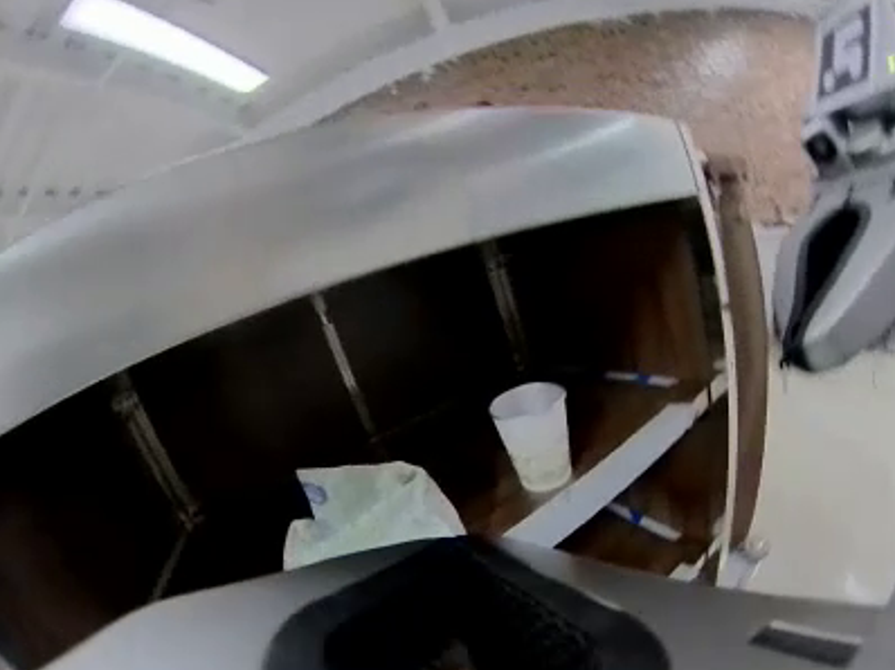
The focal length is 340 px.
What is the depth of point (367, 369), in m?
0.563
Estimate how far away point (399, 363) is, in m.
0.586
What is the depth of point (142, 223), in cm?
10.9
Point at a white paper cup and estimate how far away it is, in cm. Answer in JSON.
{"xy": [536, 426], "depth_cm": 27.3}
